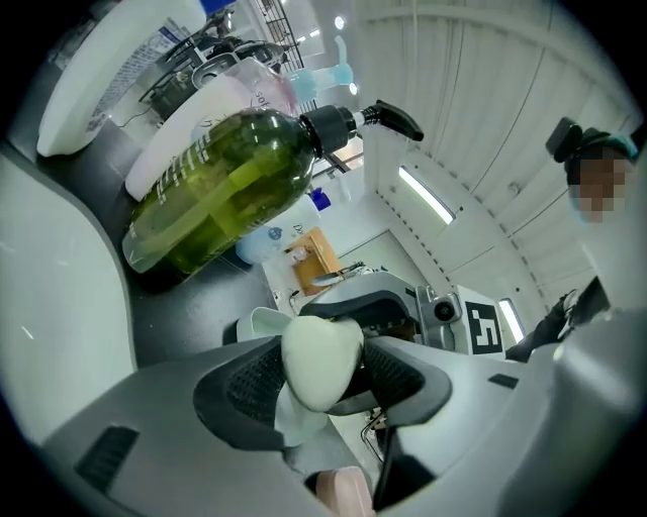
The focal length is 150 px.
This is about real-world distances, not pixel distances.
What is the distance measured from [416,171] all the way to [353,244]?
2.16 metres

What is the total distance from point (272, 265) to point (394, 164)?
9.791 ft

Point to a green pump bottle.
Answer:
(222, 186)

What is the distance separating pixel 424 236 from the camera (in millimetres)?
2987

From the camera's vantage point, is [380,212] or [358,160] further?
[358,160]

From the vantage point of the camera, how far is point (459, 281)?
2430mm

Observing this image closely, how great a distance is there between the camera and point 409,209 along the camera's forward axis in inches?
117.83

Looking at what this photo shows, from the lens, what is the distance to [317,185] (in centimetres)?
482.2

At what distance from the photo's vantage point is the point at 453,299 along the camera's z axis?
119 millimetres

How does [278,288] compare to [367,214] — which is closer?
[278,288]

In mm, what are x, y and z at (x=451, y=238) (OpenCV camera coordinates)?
(2185, -392, 2215)

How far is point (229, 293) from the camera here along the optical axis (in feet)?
0.49

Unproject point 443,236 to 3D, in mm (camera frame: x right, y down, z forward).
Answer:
(2160, -451, 2397)

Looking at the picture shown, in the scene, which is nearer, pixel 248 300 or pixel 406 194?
pixel 248 300

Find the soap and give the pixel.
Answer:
[321,358]

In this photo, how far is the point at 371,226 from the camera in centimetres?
381.0

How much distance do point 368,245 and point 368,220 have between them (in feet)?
2.28

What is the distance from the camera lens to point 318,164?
5204 millimetres

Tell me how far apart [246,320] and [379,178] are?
164.24 inches
